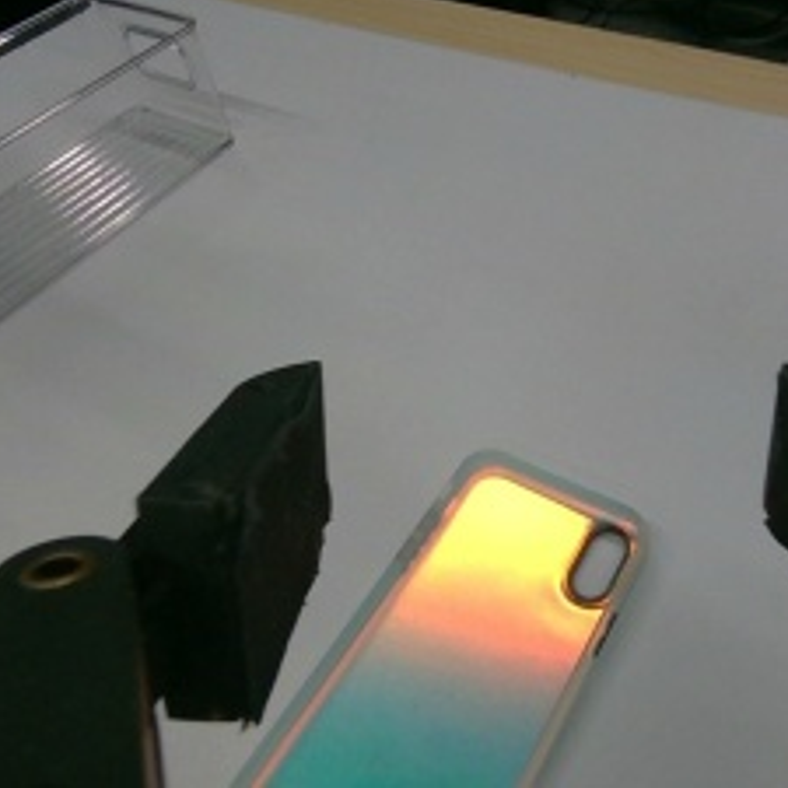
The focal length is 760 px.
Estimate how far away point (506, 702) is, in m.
0.235
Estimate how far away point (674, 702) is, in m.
0.231
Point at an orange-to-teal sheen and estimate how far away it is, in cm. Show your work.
Location: (478, 632)
Opposite edges: (364, 600), (554, 738)
Size in the image = √((554 − 364)² + (738 − 600)²) = 235 px
Physical size ≈ 7.6 cm
Distance from the camera = focal length × physical size / size in the image = 760 × 7.6 / 235 = 24.6 cm
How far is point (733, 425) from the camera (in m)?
0.294
